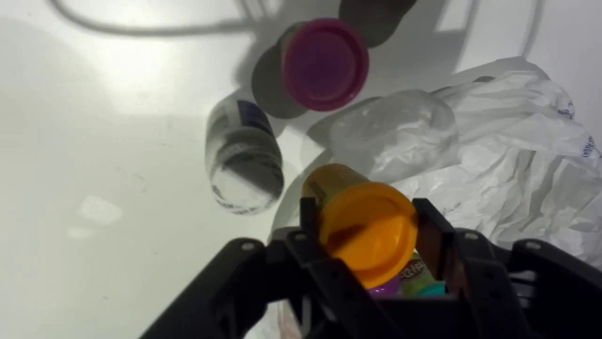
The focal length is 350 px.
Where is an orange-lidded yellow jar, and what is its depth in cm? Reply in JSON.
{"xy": [368, 215], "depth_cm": 15.3}
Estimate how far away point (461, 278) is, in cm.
10.2
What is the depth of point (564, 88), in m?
0.313
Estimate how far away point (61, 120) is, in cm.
22.9
